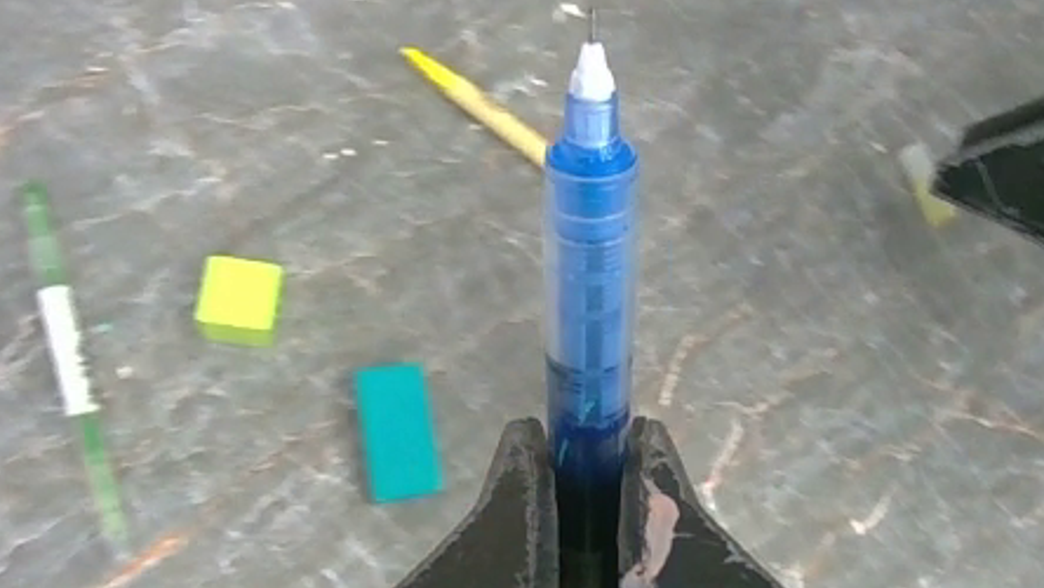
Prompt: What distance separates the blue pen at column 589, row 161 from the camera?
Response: 9.7 centimetres.

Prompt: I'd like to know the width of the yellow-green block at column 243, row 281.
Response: 2.8 centimetres.

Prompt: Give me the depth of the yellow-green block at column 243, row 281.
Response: 36.5 centimetres.

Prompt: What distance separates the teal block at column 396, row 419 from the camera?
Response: 37.7 centimetres.

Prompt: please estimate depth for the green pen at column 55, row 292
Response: 36.4 centimetres.

